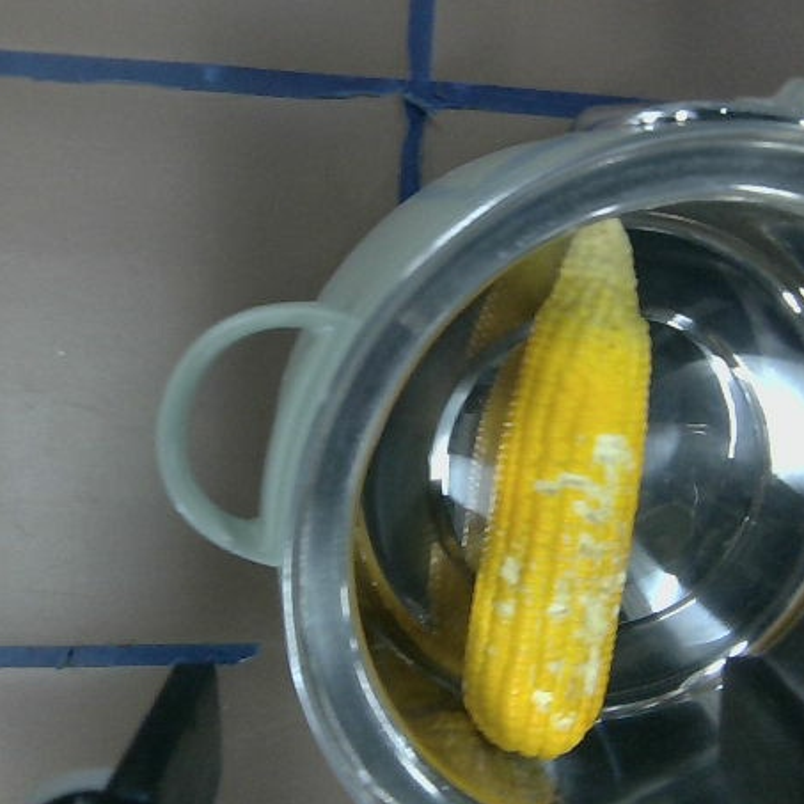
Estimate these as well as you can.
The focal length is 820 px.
Going 30 centimeters along the direction the fingers point: short of the corn near (568,458) still?
no
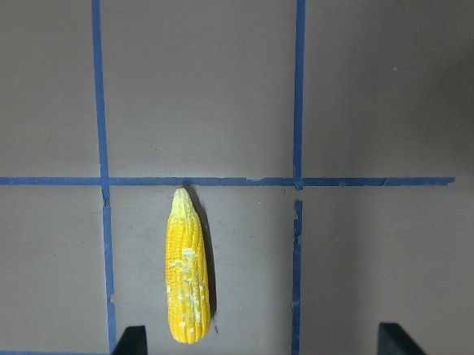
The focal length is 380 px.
Going 15 centimeters along the direction the fingers point: short of the corn near (187,269) still?
yes
